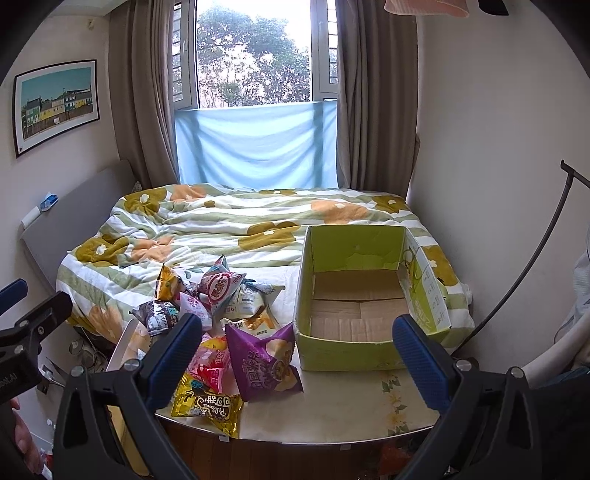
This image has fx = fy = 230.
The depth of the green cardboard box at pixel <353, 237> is 534 millimeters.
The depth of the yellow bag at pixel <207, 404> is 281 millimeters.
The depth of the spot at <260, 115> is 1364 millimeters.
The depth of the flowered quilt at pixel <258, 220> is 1107 millimeters.
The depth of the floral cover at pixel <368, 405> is 304 millimeters.
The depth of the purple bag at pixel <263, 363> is 305 millimeters.
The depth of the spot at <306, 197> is 1278 millimeters.
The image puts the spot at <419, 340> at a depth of 84 millimeters.
